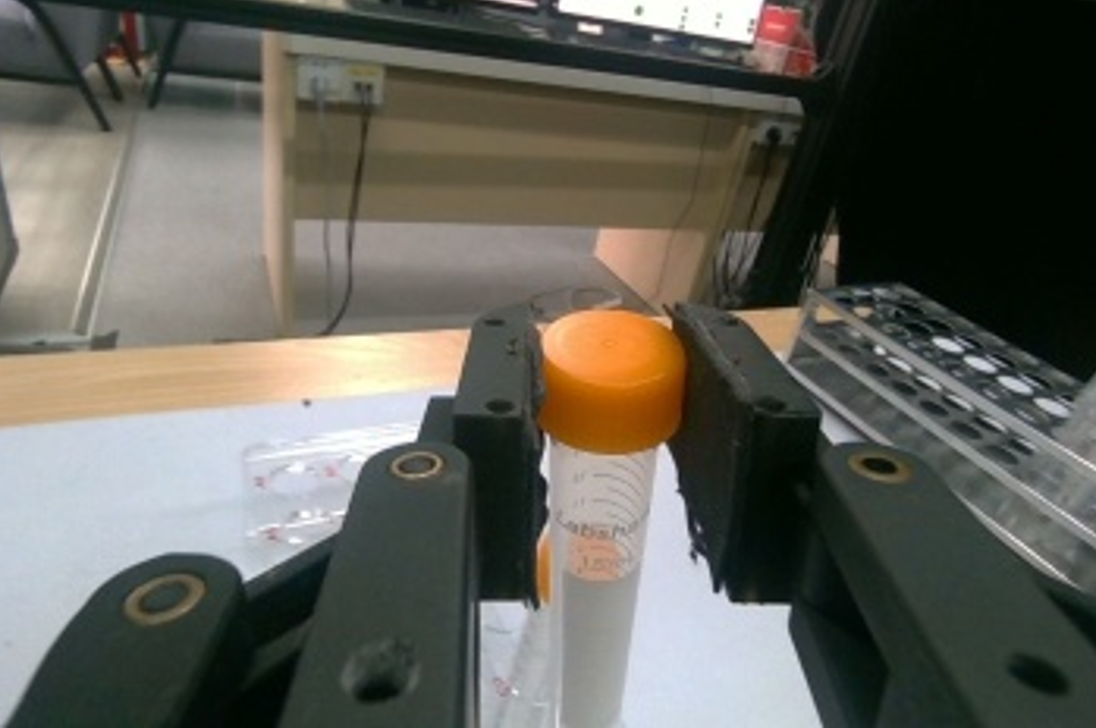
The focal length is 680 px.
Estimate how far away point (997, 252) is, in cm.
115.9
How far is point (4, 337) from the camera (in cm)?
150.4
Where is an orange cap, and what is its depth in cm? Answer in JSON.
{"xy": [613, 359], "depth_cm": 10.1}
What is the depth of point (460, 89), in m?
1.48
